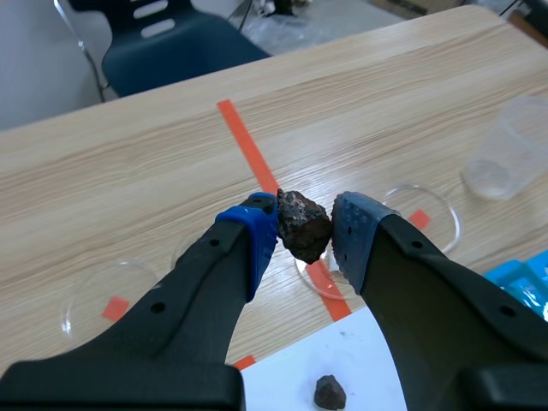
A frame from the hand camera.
Q: distance between pixel (388, 217) and pixel (342, 268)? Give it in centimeters. 3.6
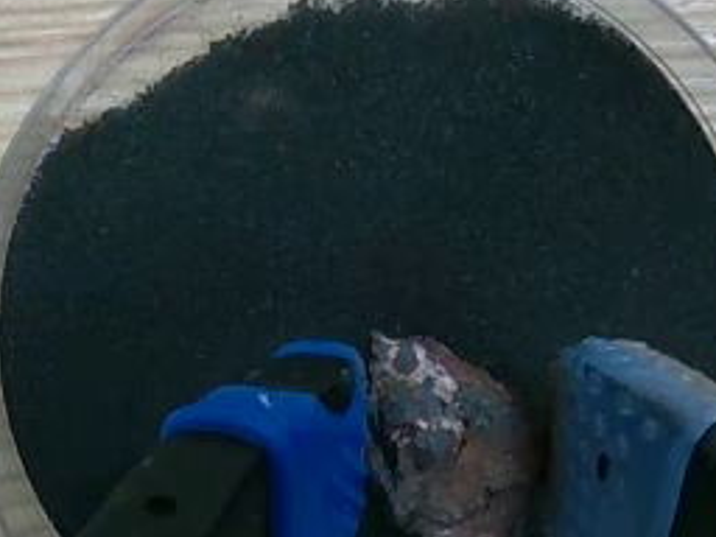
Q: distance between the black iron filings at pixel (384, 158) and the small brownish-grey mineral at pixel (448, 446)? Give it in centimeters. 3.8
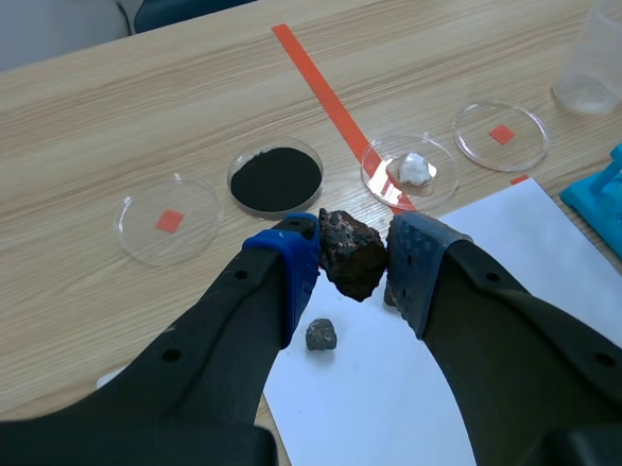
Q: distance between pixel (621, 261) and the dark reddish-brown mineral at pixel (349, 253)? Give it in centimeters. 31.8
